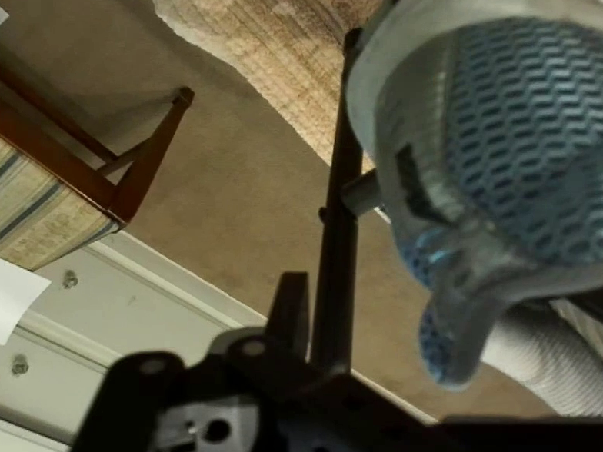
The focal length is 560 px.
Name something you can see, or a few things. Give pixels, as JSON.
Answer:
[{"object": "rack post", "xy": [334, 276]}]

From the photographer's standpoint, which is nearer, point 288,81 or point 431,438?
point 431,438

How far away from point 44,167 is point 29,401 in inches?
24.45

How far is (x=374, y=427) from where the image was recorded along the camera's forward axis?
8.5cm

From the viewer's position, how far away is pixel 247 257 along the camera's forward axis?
5.547ft

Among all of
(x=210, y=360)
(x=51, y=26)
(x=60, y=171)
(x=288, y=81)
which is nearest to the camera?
(x=210, y=360)

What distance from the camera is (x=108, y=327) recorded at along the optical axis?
4.966 feet

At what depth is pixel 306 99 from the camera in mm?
384

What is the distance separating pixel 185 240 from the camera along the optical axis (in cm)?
168.3

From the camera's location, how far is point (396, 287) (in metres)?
1.668

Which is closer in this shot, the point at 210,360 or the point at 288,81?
the point at 210,360

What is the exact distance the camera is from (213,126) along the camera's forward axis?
4.519ft

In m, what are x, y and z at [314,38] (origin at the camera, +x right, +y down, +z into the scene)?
(0.008, -0.117, 0.354)

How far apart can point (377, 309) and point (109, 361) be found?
774 millimetres

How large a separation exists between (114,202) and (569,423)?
98.9cm

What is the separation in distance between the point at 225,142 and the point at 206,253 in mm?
428

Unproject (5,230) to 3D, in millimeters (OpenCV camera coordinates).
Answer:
(-523, 9, 1058)

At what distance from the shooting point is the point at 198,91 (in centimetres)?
131.6
